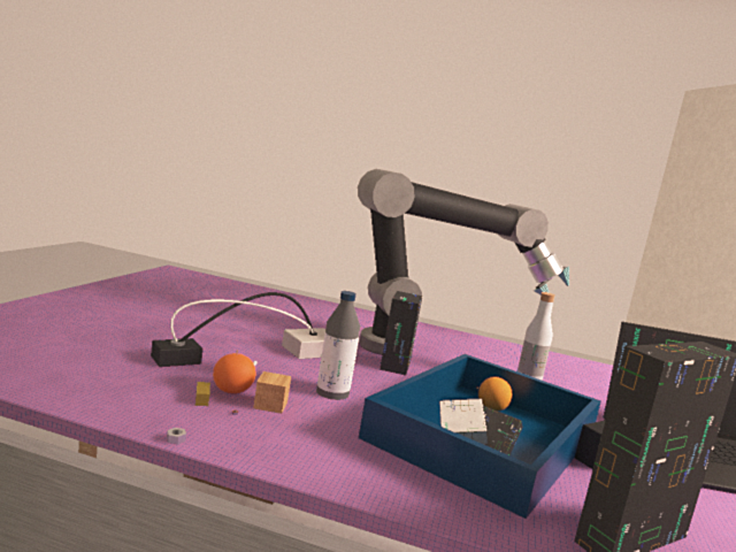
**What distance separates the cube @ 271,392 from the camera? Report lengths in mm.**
Approximately 1038 mm.

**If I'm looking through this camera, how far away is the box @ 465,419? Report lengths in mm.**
Approximately 980 mm.

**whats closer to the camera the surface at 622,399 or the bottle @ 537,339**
The surface at 622,399.

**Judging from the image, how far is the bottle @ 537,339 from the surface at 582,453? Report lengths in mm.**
Approximately 336 mm.

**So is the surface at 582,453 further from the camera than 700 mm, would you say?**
Yes.

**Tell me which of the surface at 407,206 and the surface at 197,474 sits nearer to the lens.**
The surface at 197,474.

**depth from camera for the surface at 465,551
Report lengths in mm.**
Approximately 770 mm.

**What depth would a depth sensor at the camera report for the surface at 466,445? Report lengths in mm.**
Approximately 887 mm.

